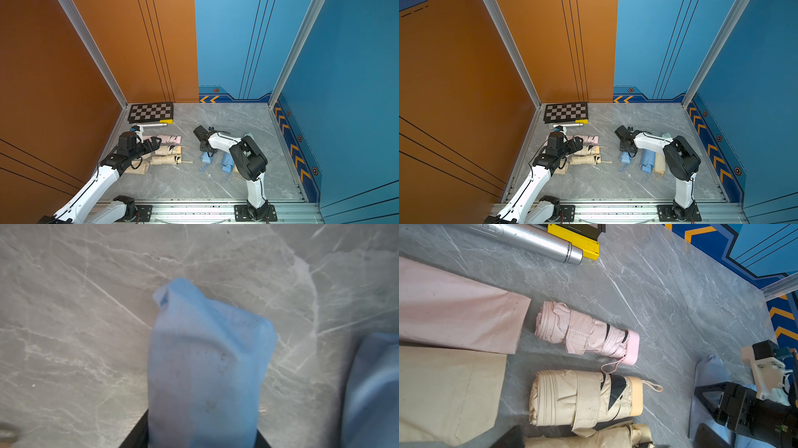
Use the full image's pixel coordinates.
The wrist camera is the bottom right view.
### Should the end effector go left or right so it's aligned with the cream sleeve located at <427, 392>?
The cream sleeve located at <427, 392>? left.

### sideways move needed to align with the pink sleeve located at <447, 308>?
Maybe 17.5 cm to the left.

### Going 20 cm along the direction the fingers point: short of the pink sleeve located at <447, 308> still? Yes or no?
No

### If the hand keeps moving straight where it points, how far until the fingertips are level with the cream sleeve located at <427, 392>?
Still 5.5 cm.

